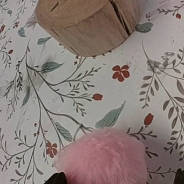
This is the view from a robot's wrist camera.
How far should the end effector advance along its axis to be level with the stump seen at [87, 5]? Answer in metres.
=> 0.084
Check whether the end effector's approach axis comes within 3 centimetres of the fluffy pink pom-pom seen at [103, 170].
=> yes
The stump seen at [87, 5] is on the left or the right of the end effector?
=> left
